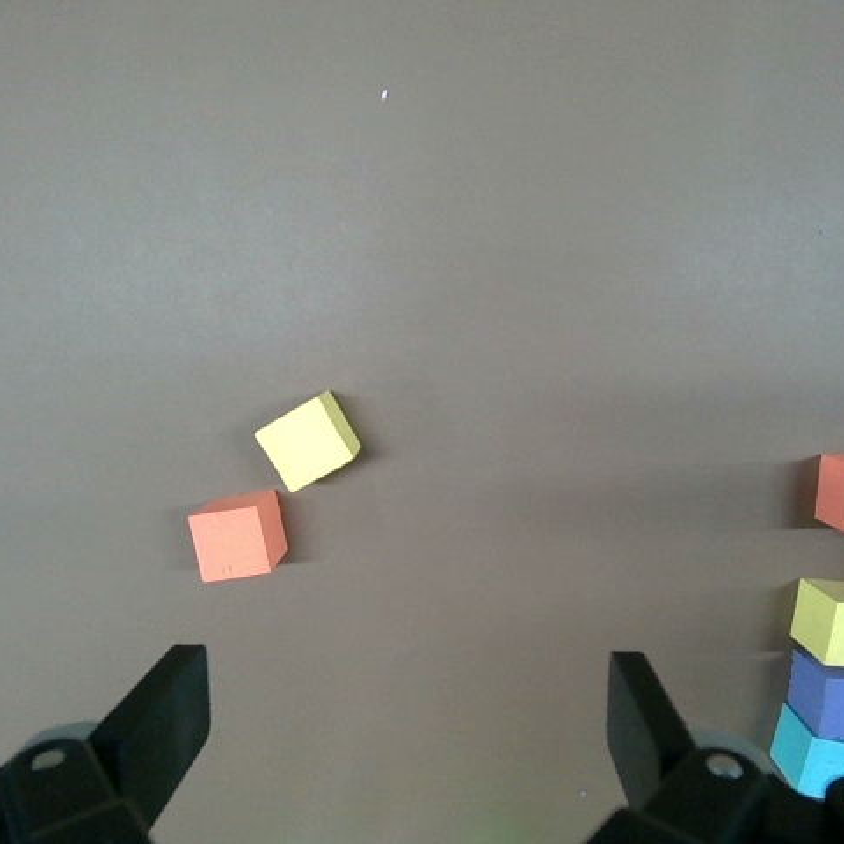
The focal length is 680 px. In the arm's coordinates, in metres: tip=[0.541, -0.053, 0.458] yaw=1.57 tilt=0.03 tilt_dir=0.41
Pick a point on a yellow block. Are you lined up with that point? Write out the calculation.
Yellow block: pixel (312, 440)
Where the gripper would land: (434, 438)
Error right in the image ≈ -0.101 m
Error up in the image ≈ 0.009 m
Image right, in the arm's axes = (cos(yaw), sin(yaw)) = (cos(1.57), sin(1.57)) = (0.001, 1.000)
Image up, in the arm's axes = (-sin(yaw), cos(yaw)) = (-1.000, 0.001)
Move = error right × image right + error up × image up = -0.101 × (0.001, 1.000) + 0.009 × (-1.000, 0.001) = (-0.009, -0.101) m
New position = tip + move = (0.541, -0.053) + (-0.009, -0.101) = (0.532, -0.154) m
Length of the move = √((-0.009)² + (-0.101)²) = 0.101 m
Lined up (within 0.02 m)? 0.101 ≥ 0.02, so no
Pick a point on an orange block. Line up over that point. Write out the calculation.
Orange block: pixel (238, 531)
Where the gripper would land: (434, 438)
Error right in the image ≈ -0.167 m
Error up in the image ≈ -0.067 m
Image right, in the arm's axes = (cos(yaw), sin(yaw)) = (cos(1.57), sin(1.57)) = (0.001, 1.000)
Image up, in the arm's axes = (-sin(yaw), cos(yaw)) = (-1.000, 0.001)
Move = error right × image right + error up × image up = -0.167 × (0.001, 1.000) + (-0.067) × (-1.000, 0.001) = (0.067, -0.167) m
New position = tip + move = (0.541, -0.053) + (0.067, -0.167) = (0.608, -0.220) m
Length of the move = √(0.067² + (-0.167)²) = 0.180 m
Already lined up (within 0.02 m)? 0.180 ≥ 0.02, so no
